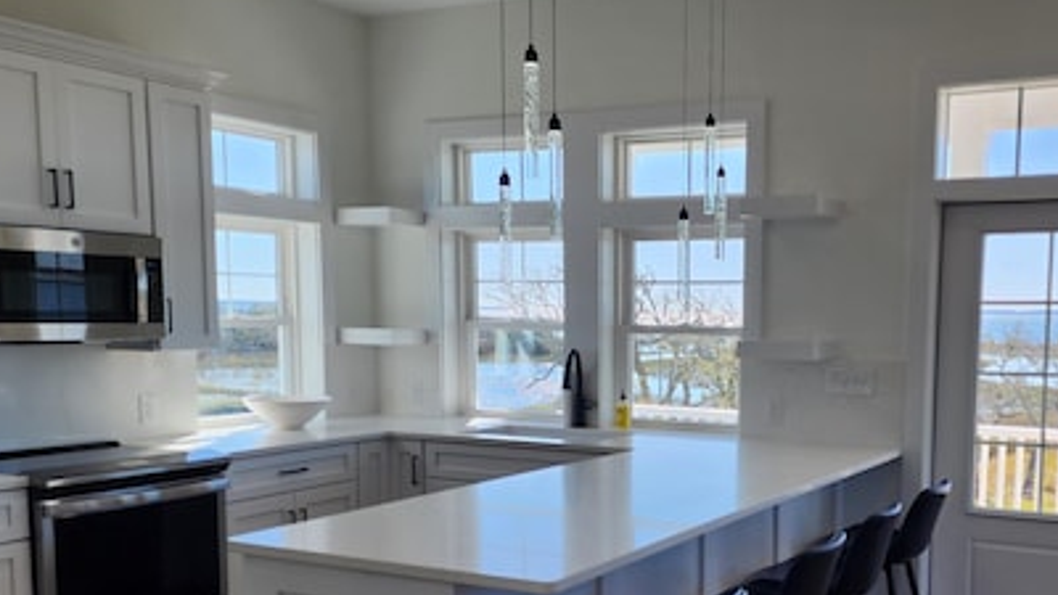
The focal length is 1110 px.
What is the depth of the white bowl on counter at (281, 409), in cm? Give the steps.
Opposite edges: (242, 399), (330, 403)
True size ≈ 38.7 cm
Size in the image = √((330 − 242)² + (403 − 399)²) = 88 px
Distance from the camera = focal length × true size ÷ size in the image = 1110 × 38.7 ÷ 88 = 488.1 cm
